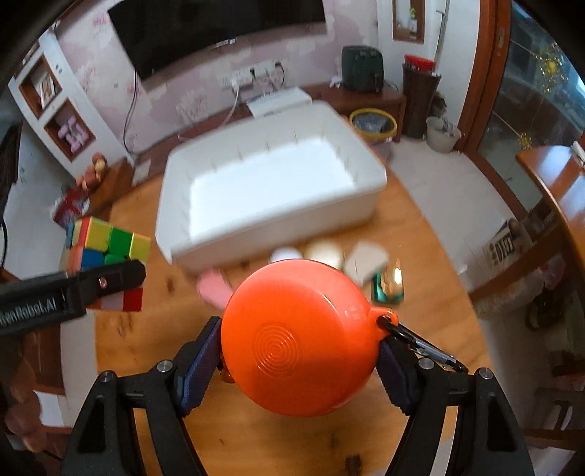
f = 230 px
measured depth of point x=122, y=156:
40.0 in.
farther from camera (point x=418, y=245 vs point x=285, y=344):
Point x=418, y=245.
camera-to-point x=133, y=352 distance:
11.2 in.
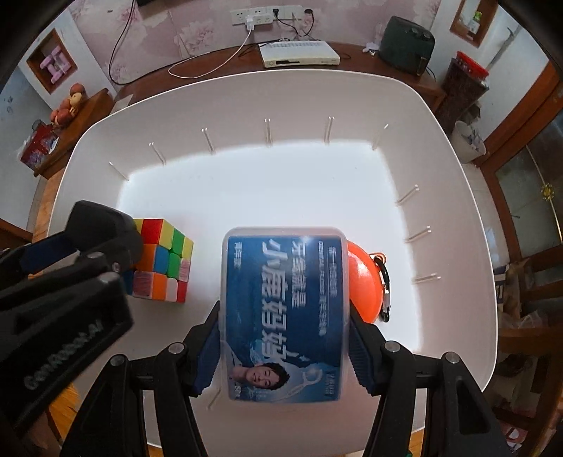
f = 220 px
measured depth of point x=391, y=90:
5.2 in.
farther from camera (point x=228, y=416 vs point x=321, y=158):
Point x=321, y=158.
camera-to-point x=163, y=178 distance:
7.7 in.
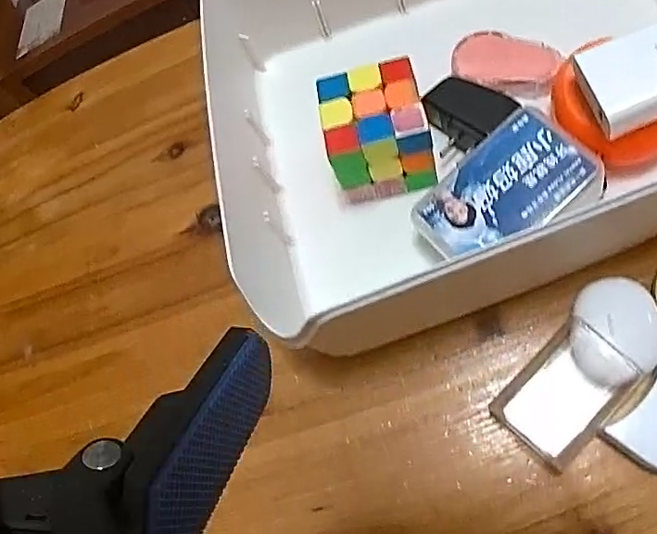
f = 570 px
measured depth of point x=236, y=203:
10.5 in.
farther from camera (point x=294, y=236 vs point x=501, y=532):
Point x=294, y=236.
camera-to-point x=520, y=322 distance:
11.1 in.
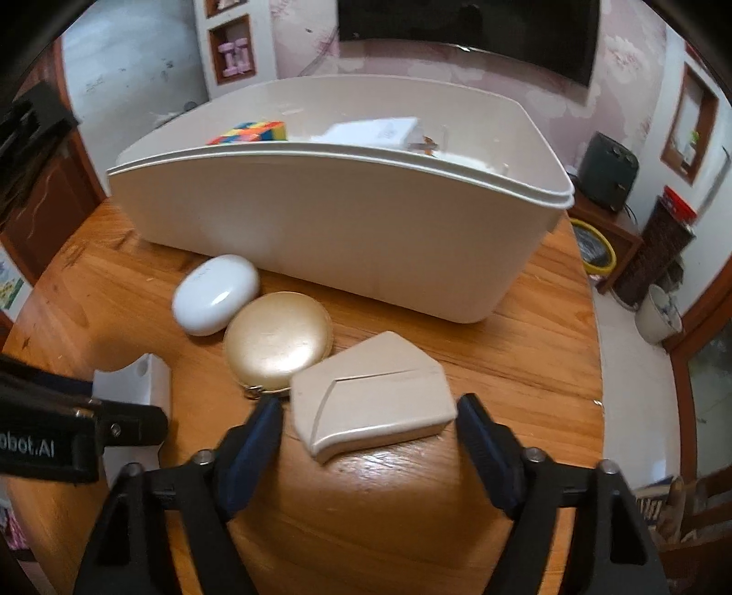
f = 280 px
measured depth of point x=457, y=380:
5.0 in.
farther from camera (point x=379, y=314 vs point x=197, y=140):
Point x=197, y=140.
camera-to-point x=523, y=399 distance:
4.8 in.
